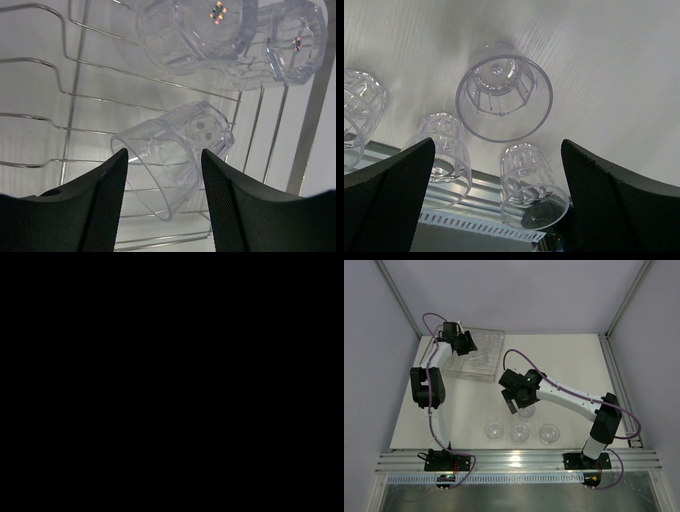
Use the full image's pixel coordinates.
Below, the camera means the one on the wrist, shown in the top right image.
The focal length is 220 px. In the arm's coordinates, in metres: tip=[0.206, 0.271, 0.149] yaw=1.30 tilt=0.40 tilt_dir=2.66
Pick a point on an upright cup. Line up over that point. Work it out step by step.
Upright cup: at (504, 99)
Spot straight below the gripper: (488, 79)
Gap right in the image ≈ 0.020 m
Gap up in the image ≈ -0.029 m
Image right, in the arm's axes = (cos(yaw), sin(yaw)) = (cos(1.30), sin(1.30)) = (0.267, 0.964)
Image up, in the arm's axes = (-sin(yaw), cos(yaw)) = (-0.964, 0.267)
Move = gap right * image right + gap up * image up = 0.020 * (0.267, 0.964) + (-0.029) * (-0.964, 0.267) = (0.033, 0.012) m
Goal = tip + move = (0.206, 0.271) + (0.033, 0.012) = (0.239, 0.283) m
Length of the move = sqrt(0.033^2 + 0.012^2) = 0.035 m
Lined up before moving (within 0.02 m)? 0.035 >= 0.02, so no
